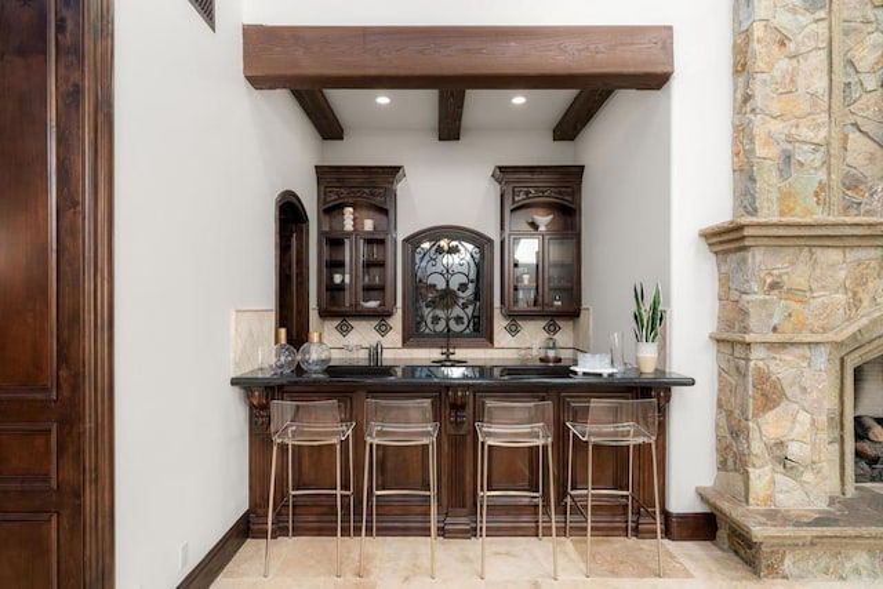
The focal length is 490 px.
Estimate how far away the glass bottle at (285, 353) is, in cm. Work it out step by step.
Endpoints: (285, 327), (284, 374)
Physical span ~ 31.2 cm
Span in the image = sqrt((285 - 284)**2 + (374 - 327)**2) = 47 px
Distance = focal length * physical span / span in the image = 490 * 31.2 / 47 = 325.3 cm
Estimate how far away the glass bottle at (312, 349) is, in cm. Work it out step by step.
Endpoints: (313, 331), (313, 374)
Physical span ~ 29.4 cm
Span in the image = 374 - 331 = 43 px
Distance = focal length * physical span / span in the image = 490 * 29.4 / 43 = 335.0 cm
